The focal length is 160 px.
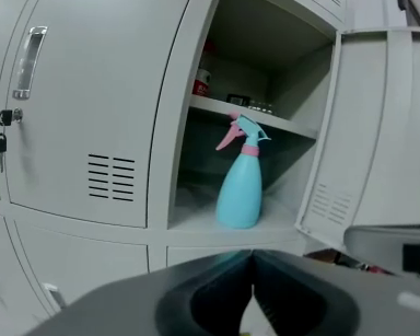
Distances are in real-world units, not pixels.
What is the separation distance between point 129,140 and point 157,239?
0.150m

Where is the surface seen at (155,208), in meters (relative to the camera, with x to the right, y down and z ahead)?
(-0.079, 0.058, 0.237)

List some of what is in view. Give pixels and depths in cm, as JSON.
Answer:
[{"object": "bottle", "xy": [244, 178], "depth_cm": 27.4}]

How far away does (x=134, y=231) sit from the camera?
0.239 m

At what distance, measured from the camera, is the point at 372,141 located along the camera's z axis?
0.595 feet

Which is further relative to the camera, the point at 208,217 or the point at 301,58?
the point at 301,58

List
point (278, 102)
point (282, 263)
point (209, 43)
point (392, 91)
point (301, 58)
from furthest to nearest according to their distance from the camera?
point (278, 102), point (209, 43), point (301, 58), point (392, 91), point (282, 263)

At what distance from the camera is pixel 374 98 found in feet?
0.570

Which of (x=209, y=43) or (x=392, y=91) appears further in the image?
(x=209, y=43)

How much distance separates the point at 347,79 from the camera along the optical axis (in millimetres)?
214

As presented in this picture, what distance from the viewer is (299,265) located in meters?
0.070

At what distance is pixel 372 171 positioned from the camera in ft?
0.594

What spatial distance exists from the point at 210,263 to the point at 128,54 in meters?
0.246

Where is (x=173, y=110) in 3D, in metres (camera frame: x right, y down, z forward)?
(-0.049, -0.073, 0.211)

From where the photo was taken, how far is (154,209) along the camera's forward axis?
23.7cm

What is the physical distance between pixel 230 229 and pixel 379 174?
263 millimetres

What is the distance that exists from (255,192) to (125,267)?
26.0cm

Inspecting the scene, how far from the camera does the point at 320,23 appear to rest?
20.7 cm
